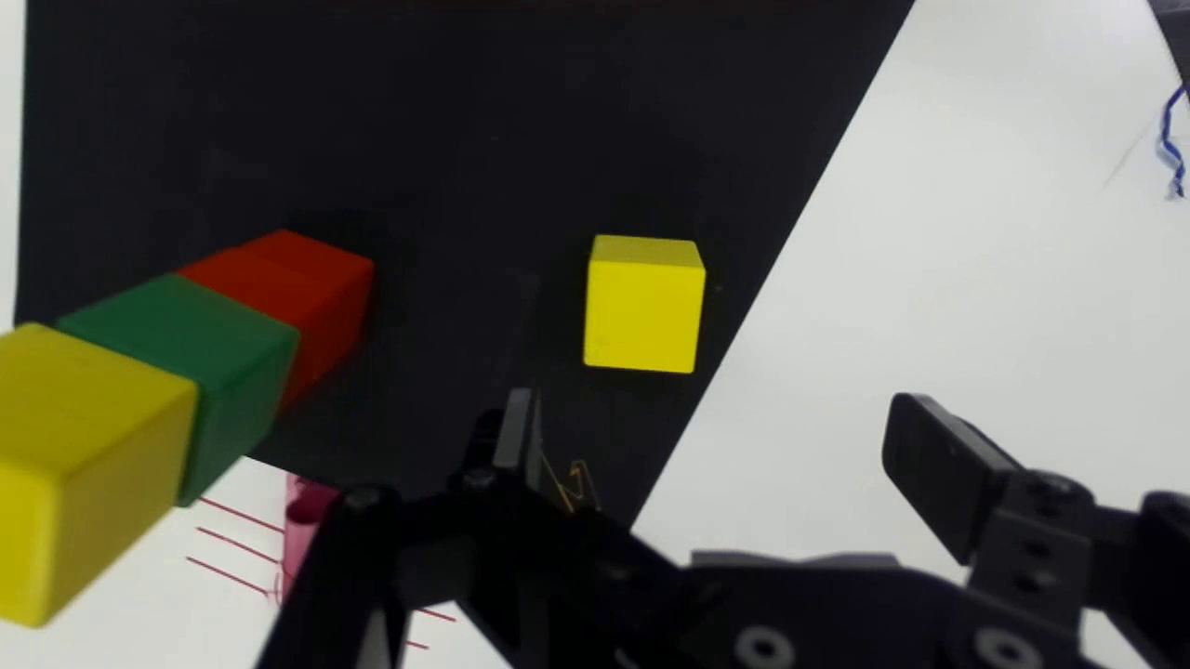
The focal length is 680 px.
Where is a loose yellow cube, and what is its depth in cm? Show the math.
Position in the image: (644, 311)
Edge pixels: (585, 299), (702, 308)
Apparent size = √((702 - 585)² + (308 - 299)²) = 117 px
Real size ≈ 5.0 cm
Distance from the camera = focal length · real size / apparent size = 680 · 5.0 / 117 = 29.1 cm
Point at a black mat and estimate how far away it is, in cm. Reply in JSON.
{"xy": [464, 122], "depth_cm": 32.2}
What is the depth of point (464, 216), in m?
0.340
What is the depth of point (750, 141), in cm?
31.8
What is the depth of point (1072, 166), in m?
0.315
